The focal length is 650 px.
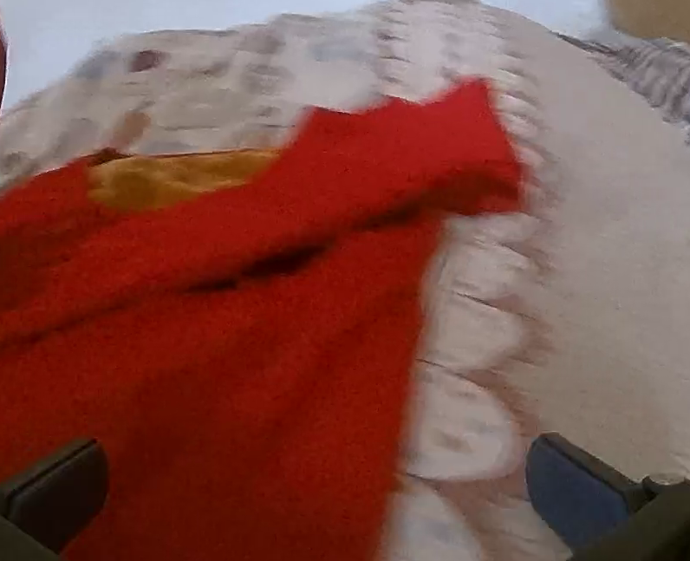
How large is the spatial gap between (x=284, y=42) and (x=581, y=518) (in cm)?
66.7

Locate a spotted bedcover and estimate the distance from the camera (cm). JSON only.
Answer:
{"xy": [613, 243], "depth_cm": 25.6}

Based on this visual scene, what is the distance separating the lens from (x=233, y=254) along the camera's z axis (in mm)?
289

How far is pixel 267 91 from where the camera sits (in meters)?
0.59

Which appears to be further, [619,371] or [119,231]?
[119,231]

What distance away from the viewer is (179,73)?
645 mm

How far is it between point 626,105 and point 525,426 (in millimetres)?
386

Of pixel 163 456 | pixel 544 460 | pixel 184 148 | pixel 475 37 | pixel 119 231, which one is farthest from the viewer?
pixel 475 37

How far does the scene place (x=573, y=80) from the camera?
49.4cm

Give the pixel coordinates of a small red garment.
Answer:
(171, 329)

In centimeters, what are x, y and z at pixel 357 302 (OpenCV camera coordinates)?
(0.4, 0.7, 22.5)

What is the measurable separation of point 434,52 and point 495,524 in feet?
1.69

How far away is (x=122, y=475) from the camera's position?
0.16m

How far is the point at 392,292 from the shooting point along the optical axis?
0.772 ft

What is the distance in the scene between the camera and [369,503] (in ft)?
0.48

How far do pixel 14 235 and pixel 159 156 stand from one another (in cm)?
13.2

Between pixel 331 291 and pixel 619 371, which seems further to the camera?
pixel 331 291

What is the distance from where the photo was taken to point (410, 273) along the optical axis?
25.2cm

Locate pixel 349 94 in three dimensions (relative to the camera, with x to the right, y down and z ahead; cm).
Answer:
(0.5, -16.2, 54.8)
